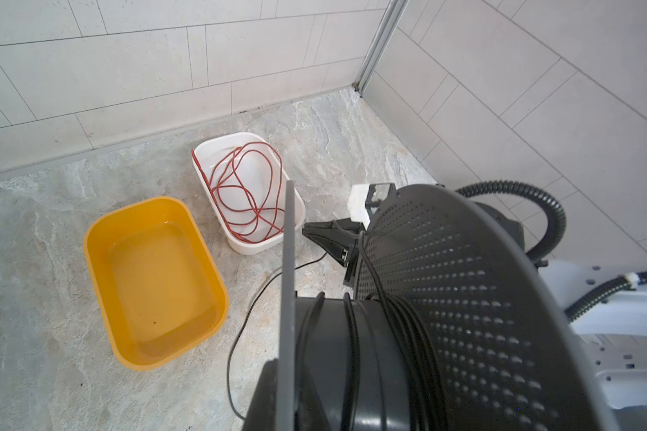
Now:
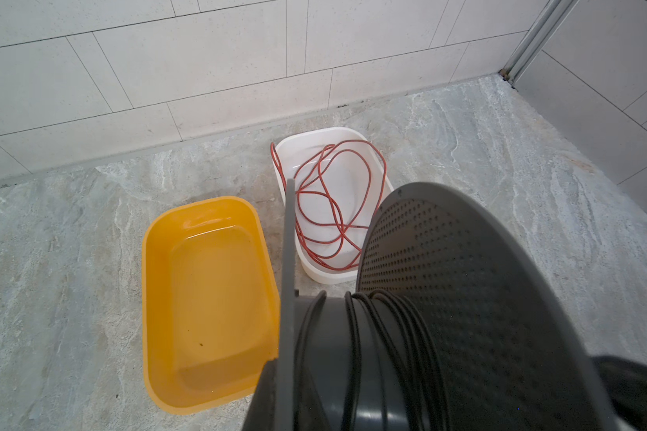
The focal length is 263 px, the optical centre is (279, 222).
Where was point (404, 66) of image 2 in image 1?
[287, 81]
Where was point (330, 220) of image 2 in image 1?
[247, 206]
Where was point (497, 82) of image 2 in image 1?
[351, 92]
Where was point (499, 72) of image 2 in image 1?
[352, 84]
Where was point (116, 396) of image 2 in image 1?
[81, 384]
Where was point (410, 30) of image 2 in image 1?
[287, 54]
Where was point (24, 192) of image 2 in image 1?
out of view
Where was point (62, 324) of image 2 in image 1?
[0, 342]
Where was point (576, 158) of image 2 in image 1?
[397, 146]
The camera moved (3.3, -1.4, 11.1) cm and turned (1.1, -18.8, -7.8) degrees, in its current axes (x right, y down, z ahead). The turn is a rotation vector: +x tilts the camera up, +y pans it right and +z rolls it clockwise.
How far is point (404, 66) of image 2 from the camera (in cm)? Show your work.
In image 1: (287, 81)
Lens distortion: small, but non-square pixels can throw off triangulation
Depth by eye ≈ 56.7 cm
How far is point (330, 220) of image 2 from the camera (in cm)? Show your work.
In image 1: (247, 206)
Lens distortion: small
Corrected for the turn = (247, 206) rotated by (-1.1, 18.8, 7.8) degrees = (336, 213)
Disparity in y = 213 − 220 = -7 px, too small to triangulate
Depth by eye ≈ 44.1 cm
